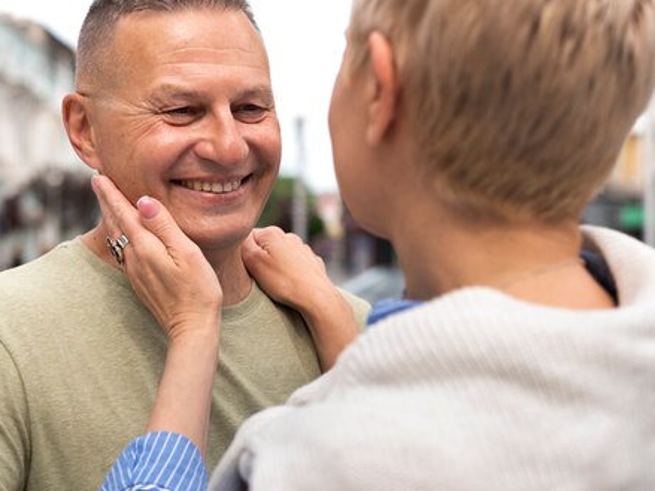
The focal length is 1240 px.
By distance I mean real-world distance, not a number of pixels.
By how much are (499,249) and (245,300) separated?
1.02 metres

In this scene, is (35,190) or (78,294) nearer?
(78,294)

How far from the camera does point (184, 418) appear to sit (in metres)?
1.51

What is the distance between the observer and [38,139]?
5804 cm

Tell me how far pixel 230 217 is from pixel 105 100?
28 cm

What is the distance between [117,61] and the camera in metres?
2.06

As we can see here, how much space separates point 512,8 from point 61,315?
1054mm

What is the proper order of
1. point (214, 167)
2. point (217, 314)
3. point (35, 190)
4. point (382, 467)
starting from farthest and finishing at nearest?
point (35, 190) > point (214, 167) > point (217, 314) > point (382, 467)

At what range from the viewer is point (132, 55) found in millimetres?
2042

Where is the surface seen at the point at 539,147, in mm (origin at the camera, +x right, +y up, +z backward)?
(202, 94, -1190)

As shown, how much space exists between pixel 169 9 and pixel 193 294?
1.79 ft

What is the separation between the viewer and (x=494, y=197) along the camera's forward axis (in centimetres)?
123

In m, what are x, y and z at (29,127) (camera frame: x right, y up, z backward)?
(-13.60, 5.37, -56.70)

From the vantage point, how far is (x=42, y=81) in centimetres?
5915

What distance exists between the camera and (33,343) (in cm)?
188

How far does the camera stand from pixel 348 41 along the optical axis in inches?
51.2

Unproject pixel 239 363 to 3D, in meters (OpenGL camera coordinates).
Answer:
(-0.15, -0.20, -2.11)

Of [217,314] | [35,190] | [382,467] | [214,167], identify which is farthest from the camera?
[35,190]

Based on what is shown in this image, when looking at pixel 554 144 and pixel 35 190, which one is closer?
pixel 554 144

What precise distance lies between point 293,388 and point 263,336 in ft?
0.34

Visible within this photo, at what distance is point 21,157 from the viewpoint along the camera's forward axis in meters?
55.9

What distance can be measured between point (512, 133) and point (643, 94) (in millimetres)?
146

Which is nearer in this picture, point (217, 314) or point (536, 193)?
point (536, 193)
